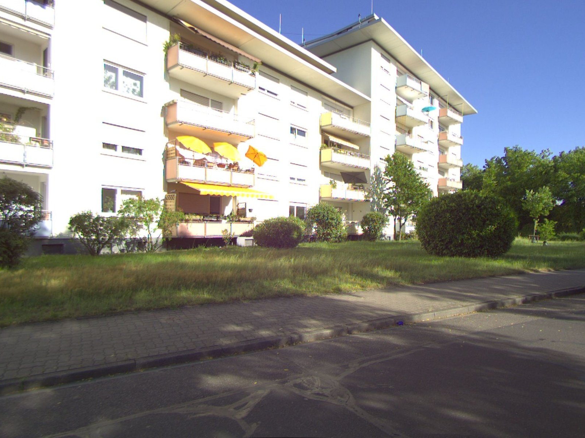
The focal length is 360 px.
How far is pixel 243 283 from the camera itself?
297 inches

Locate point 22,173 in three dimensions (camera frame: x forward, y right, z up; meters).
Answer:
(15.07, -11.48, 1.87)

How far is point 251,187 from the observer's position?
20.4m

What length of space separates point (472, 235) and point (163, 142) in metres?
15.0

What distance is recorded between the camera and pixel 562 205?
48979mm

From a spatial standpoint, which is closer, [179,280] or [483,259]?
[179,280]

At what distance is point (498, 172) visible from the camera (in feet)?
195

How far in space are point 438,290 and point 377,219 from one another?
20346mm

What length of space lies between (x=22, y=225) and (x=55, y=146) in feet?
21.3

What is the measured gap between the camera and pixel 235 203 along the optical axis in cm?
2228

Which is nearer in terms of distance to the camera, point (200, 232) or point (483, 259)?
point (483, 259)

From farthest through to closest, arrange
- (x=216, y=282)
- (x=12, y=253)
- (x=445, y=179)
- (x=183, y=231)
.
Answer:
1. (x=445, y=179)
2. (x=183, y=231)
3. (x=12, y=253)
4. (x=216, y=282)

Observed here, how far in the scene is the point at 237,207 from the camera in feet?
73.2

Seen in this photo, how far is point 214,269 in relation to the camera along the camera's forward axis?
8361mm

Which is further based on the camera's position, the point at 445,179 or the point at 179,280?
the point at 445,179

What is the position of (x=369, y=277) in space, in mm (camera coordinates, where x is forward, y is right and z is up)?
(8823, 1874, -1371)

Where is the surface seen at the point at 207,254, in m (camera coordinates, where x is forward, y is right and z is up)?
(11.81, -2.82, -1.14)

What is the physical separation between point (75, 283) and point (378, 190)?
2970 centimetres

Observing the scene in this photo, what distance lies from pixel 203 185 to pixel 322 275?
10.5 meters

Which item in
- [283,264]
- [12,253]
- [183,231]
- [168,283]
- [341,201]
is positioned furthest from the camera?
[341,201]

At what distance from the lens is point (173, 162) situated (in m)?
17.9

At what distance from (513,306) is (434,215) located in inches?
320

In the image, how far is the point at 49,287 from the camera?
20.1 feet
